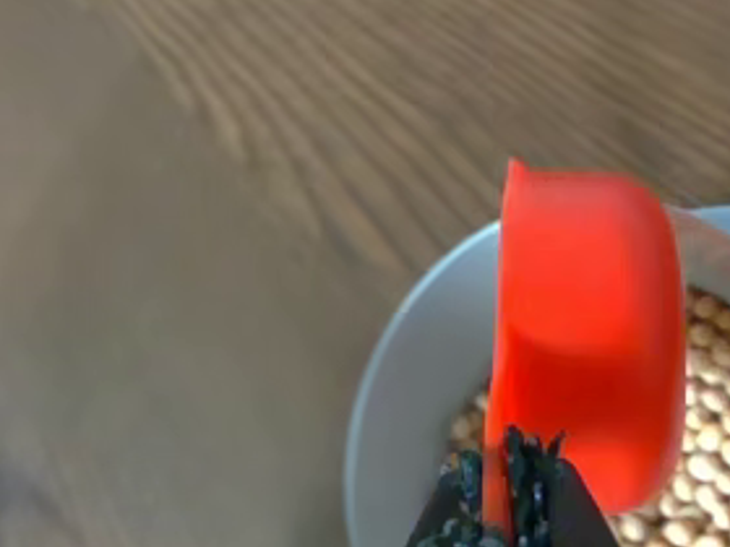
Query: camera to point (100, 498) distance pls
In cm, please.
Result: 41.3 cm
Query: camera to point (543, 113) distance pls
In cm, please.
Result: 31.2 cm
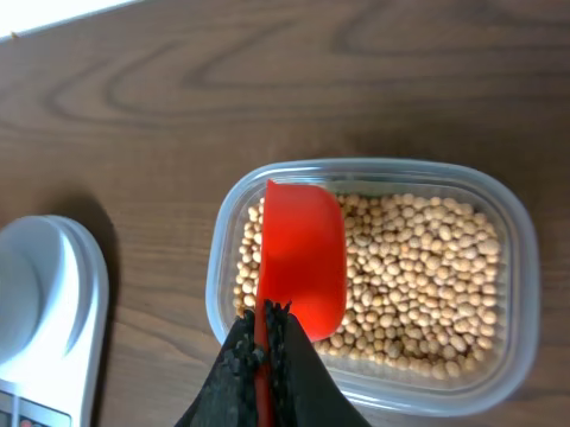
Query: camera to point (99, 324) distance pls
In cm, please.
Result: 31.1 cm
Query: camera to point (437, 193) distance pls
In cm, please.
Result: 20.6 cm
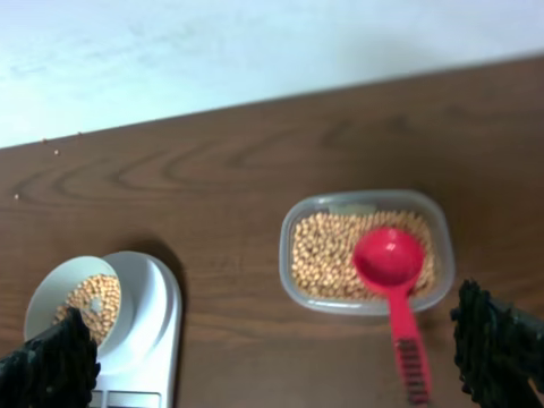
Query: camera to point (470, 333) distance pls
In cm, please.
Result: 8.2 cm
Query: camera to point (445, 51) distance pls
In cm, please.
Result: 49.3 cm
